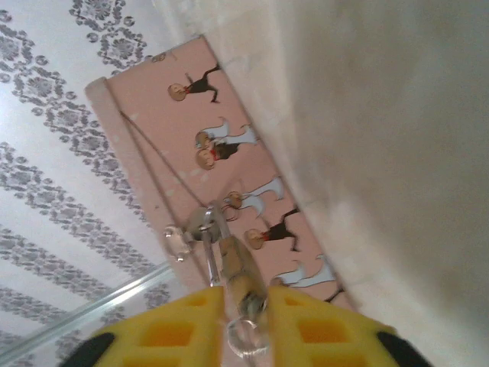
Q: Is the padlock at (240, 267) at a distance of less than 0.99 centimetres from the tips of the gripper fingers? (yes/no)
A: No
